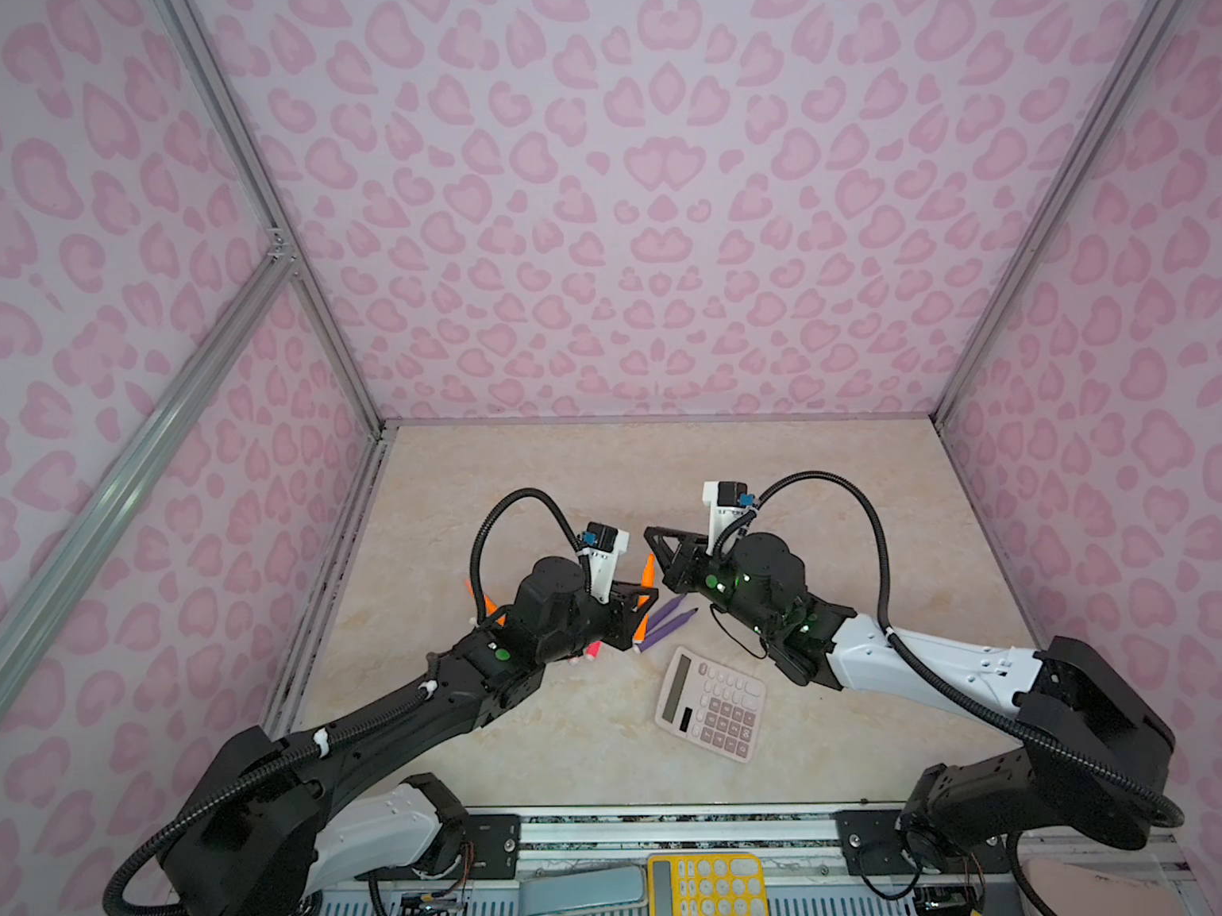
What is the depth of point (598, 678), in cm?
89.2
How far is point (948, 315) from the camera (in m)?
1.080
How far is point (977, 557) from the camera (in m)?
1.040
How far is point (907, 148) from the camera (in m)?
0.872
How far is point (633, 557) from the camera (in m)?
0.724
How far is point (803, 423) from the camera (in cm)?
124.1
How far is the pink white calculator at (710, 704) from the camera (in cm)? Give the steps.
Real size ≈ 15.1 cm
Edges: (661, 683), (760, 725)
Size in pixels = √((760 − 661)² + (725 − 683)²) = 108 px
Focal length ≈ 590 px
Depth = focal length × real size / size in pixels = 590 × 15.1 / 108 = 82.5 cm
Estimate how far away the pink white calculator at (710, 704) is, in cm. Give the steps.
Real size ≈ 11.7 cm
Edges: (693, 743), (726, 665)
Size in pixels = √((726 − 693)² + (743 − 665)²) = 85 px
Depth = focal length × real size / size in pixels = 590 × 11.7 / 85 = 81.2 cm
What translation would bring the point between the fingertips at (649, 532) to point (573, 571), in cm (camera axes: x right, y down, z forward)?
-8.7, 2.6, -15.1
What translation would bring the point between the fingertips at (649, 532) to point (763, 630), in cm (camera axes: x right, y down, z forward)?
12.2, 9.6, -13.2
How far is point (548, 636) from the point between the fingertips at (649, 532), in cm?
22.5
